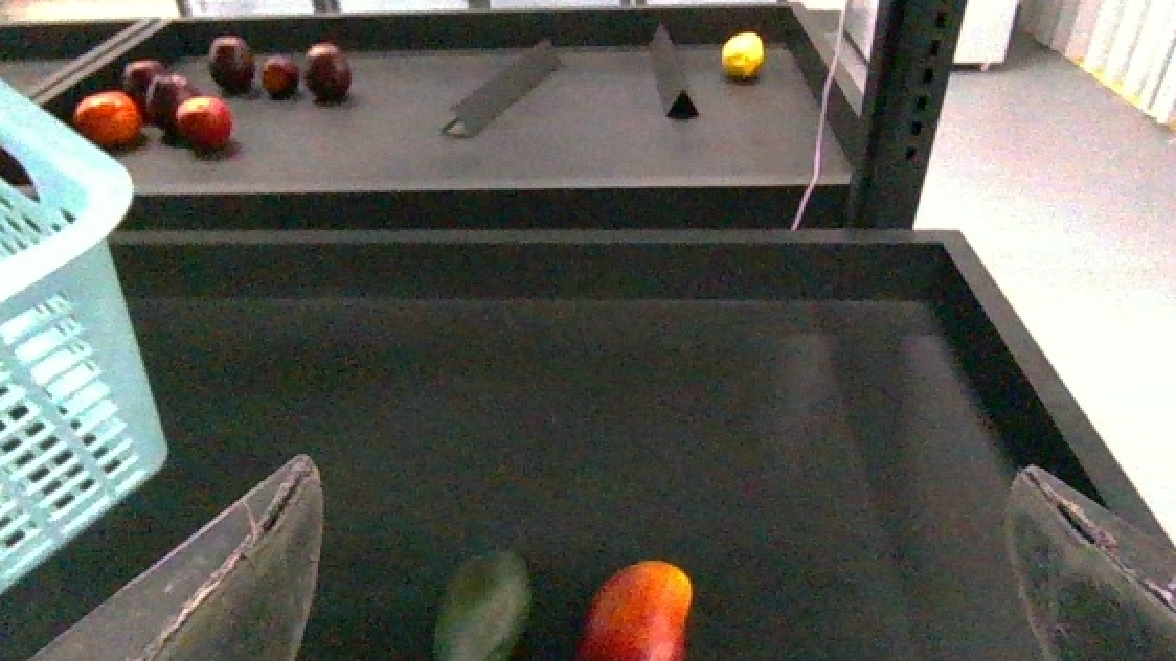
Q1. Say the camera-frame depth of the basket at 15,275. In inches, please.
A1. about 11.9 inches

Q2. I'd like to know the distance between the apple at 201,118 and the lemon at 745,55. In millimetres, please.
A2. about 840 millimetres

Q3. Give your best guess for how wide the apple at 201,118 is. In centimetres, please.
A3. about 7.2 centimetres

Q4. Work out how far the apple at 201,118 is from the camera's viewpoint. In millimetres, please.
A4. about 1184 millimetres

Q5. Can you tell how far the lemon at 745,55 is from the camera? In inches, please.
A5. about 53.6 inches

